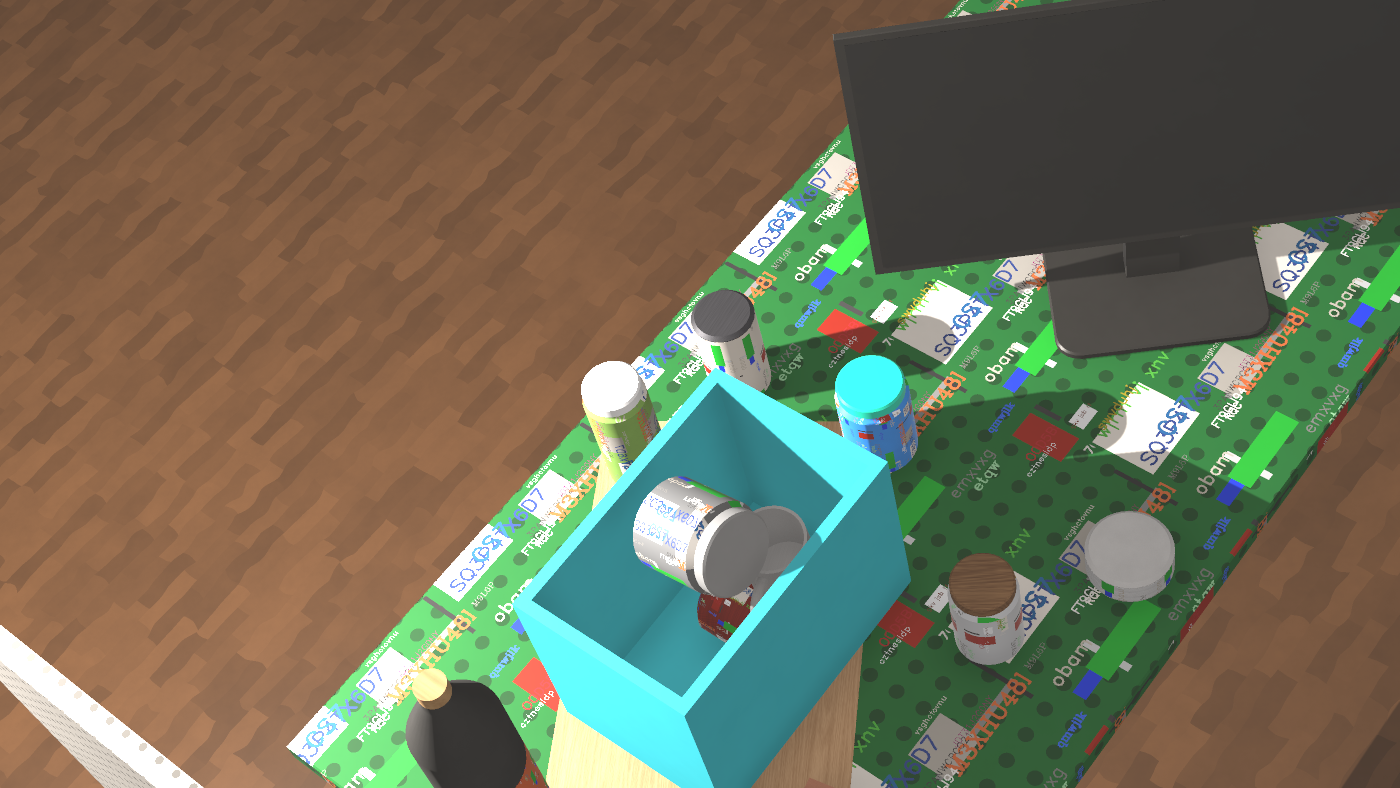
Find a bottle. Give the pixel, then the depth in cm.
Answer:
[466,736], 181.8 cm

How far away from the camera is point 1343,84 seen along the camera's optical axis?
201.5cm

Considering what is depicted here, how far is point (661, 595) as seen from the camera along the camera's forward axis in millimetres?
2129

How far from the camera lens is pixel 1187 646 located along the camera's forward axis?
3049 mm

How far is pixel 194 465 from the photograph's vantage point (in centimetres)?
354.2

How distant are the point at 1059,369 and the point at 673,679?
1.693 feet

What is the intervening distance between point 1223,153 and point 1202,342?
0.216m

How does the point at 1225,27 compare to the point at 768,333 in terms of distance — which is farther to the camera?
the point at 768,333

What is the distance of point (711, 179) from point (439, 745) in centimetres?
200.2

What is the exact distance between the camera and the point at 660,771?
204.3 cm

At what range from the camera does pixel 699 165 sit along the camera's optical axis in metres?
3.714

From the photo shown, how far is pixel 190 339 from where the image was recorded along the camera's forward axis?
12.126 ft

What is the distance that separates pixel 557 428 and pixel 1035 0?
4.042ft

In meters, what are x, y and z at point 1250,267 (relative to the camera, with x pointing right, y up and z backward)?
(0.573, 0.132, -2.247)

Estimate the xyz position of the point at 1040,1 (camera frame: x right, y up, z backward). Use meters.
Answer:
(0.398, 0.459, -2.521)

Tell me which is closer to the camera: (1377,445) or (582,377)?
(1377,445)

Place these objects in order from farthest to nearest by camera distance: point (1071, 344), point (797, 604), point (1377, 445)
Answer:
point (1377, 445), point (1071, 344), point (797, 604)

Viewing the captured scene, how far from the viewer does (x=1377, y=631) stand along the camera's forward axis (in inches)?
118.56
